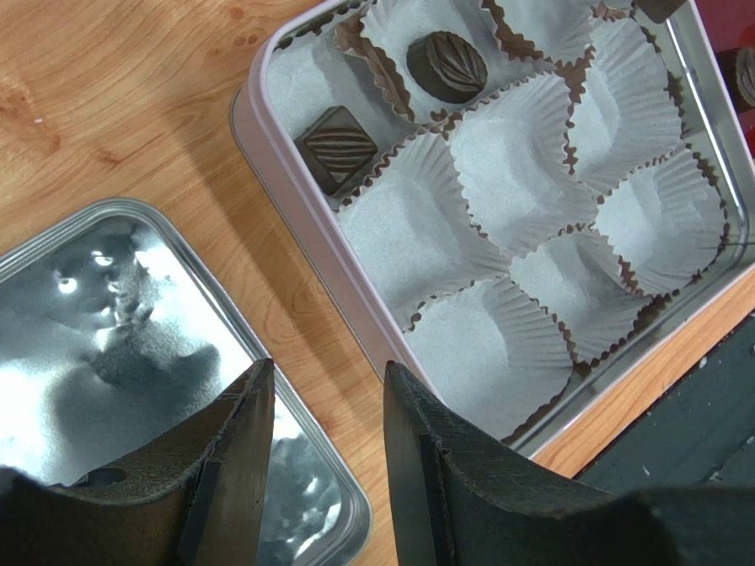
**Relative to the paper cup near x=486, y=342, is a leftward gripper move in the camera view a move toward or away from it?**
away from

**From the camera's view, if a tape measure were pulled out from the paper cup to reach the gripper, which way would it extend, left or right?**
left

